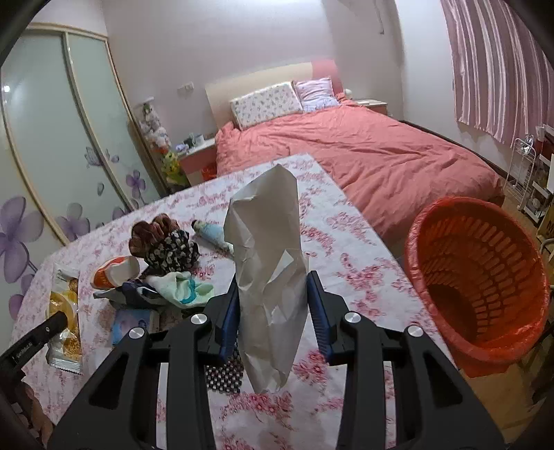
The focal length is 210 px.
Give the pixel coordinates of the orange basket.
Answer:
(478, 284)

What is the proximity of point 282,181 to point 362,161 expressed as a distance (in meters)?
0.98

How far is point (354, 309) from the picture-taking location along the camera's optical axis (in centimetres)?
18.9

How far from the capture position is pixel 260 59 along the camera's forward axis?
1781mm

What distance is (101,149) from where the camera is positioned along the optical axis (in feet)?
3.93

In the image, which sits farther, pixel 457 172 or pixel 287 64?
pixel 287 64

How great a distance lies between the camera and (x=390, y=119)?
4.581 ft

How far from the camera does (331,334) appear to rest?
6.8 centimetres

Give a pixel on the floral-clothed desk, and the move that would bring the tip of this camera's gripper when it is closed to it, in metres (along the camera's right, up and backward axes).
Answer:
(346, 242), offset (0.085, 0.015, -0.128)

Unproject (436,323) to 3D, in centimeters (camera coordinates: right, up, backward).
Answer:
(15.9, -9.8, -15.2)

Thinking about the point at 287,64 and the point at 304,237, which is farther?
the point at 287,64

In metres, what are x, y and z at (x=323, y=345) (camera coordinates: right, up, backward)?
(0.017, -0.045, -0.070)

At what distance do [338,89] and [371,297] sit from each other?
2514mm

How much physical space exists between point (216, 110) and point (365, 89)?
186.7 cm

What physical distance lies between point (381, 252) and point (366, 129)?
136.0 centimetres

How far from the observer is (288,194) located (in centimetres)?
10.3

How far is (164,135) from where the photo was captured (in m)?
1.90

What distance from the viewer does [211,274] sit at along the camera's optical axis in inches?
10.53

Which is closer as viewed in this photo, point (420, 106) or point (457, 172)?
point (457, 172)
